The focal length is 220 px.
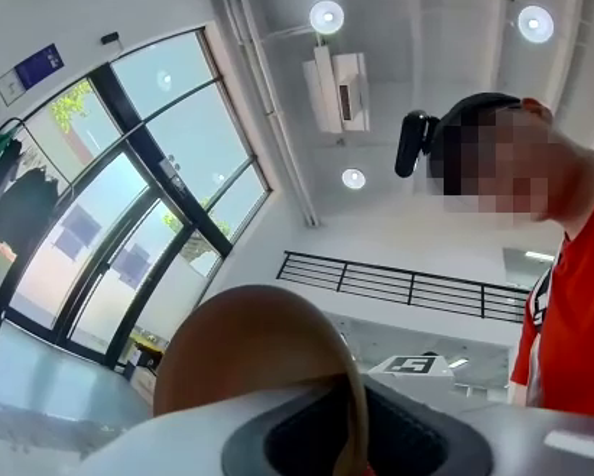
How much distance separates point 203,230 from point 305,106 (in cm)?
337.2

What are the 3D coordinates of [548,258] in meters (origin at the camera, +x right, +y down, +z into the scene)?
(6.281, 0.278, 3.291)

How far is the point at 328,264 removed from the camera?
4.96m

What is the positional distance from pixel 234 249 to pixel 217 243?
39.2 cm

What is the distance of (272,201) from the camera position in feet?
16.29

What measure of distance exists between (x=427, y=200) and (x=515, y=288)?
3185mm

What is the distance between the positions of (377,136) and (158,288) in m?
5.18

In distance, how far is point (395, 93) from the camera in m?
3.87

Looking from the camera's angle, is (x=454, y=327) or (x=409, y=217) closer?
(x=454, y=327)

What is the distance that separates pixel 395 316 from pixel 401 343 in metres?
1.38

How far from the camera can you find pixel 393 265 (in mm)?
4408

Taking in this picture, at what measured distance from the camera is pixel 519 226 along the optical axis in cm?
390.1

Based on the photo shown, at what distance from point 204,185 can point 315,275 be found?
2871 millimetres

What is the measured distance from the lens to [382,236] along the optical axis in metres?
4.99

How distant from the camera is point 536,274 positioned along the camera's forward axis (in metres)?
3.52

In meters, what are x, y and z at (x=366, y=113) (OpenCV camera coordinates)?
(1.183, -2.358, 3.734)

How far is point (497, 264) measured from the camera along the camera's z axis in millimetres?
3594

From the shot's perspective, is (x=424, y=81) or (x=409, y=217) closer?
(x=424, y=81)

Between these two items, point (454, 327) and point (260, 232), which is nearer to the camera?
point (454, 327)

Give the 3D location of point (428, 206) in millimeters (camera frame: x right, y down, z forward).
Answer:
(3414, -941, 5123)

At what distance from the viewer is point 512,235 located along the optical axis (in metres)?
3.85
